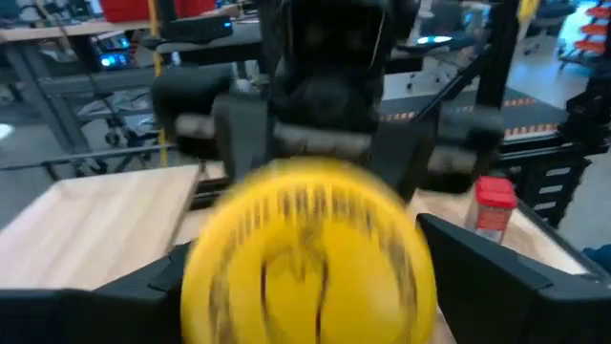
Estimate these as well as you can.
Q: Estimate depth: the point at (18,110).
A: 2931 millimetres
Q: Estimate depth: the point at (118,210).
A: 349 millimetres
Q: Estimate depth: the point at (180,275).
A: 63 millimetres
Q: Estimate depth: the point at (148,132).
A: 2674 millimetres
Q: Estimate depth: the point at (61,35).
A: 2001 millimetres
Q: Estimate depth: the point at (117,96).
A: 2265 millimetres
